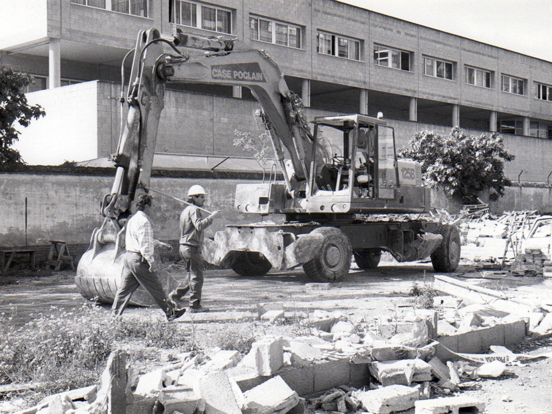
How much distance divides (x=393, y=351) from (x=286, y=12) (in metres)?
25.3

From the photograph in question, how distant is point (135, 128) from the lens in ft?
31.2

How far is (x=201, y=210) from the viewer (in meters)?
10.2

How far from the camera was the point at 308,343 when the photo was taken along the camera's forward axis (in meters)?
6.21

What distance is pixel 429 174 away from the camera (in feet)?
98.6

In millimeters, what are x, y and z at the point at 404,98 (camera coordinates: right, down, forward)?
(7171, -6075, 36467)

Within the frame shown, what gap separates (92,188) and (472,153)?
19522mm

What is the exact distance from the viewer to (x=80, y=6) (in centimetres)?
2313

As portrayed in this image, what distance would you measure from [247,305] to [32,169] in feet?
25.3

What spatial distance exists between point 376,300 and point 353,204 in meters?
2.58

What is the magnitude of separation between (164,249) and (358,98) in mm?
22008

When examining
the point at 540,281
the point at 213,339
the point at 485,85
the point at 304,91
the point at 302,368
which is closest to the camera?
the point at 302,368

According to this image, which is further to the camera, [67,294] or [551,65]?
[551,65]

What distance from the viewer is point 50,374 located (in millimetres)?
5590

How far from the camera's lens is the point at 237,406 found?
479cm

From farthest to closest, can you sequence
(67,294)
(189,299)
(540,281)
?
(540,281) > (67,294) > (189,299)

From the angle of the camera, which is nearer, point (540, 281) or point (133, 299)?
point (133, 299)

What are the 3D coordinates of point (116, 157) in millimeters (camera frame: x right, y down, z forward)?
(-2284, -704, 9360)

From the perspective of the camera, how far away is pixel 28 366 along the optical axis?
5.97 meters

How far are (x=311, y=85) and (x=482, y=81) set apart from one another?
506 inches

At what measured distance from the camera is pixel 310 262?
12.6 meters

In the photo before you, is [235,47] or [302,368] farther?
[235,47]

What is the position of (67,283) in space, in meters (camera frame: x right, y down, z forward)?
(-4.20, 1.55, 13.16)
